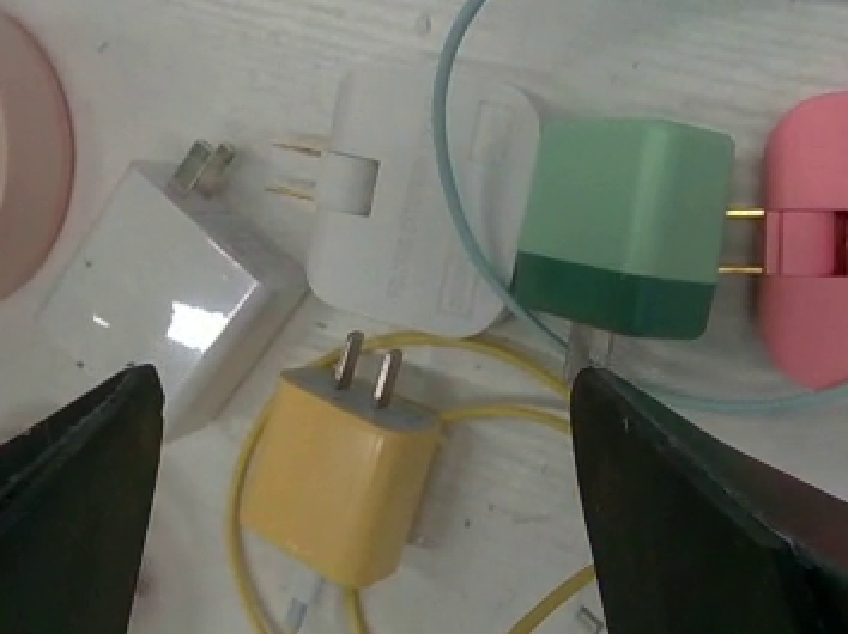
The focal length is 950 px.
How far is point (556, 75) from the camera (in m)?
0.23
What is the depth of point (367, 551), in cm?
23.0
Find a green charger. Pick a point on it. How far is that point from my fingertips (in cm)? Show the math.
Where the fingertips would meet: at (364, 391), depth ≈ 14.9 cm
Green charger: at (619, 257), depth ≈ 19.9 cm
Ahead = object depth - fingertip depth = 19.9 - 14.9 = 5.0 cm
Right of the fingertips ≈ 5.3 cm
Down from the fingertips ≈ -2.2 cm
Total distance = √(ahead² + right² + down²) = √(5.0² + 5.3² + (-2.2)²) = 7.6 cm
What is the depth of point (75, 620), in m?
0.11
